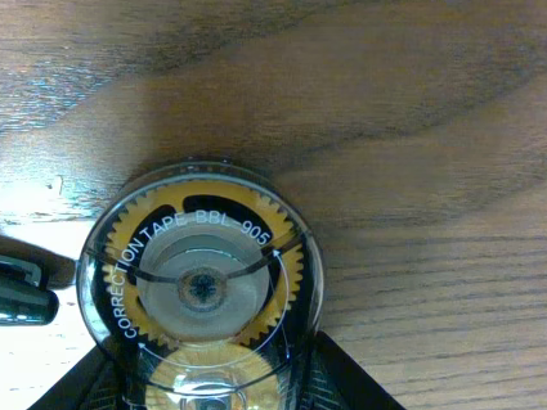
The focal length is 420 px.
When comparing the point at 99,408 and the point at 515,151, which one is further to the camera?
the point at 515,151

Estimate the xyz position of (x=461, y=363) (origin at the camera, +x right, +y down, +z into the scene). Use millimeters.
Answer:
(46, 39, 109)

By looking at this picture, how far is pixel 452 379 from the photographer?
11.1 cm

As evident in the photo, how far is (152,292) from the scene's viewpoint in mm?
75

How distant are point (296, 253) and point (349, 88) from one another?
0.111ft

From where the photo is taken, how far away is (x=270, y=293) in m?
0.08

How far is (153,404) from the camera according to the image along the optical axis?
77 mm

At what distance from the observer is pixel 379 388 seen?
7.1 centimetres

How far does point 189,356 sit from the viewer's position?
0.08 m

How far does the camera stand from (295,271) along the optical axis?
8.0 centimetres

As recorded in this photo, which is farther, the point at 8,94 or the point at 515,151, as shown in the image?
the point at 515,151

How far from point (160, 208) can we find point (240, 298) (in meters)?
0.02

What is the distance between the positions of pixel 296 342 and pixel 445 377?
2.00 inches

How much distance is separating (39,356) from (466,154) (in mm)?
105

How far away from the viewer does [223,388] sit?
78mm

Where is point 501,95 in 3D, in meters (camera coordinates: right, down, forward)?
(0.045, -0.022, 0.090)

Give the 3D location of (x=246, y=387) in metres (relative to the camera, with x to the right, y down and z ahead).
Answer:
(-0.005, 0.035, 0.079)

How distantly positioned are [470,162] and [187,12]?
65 millimetres

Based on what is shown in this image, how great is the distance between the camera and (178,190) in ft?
0.24
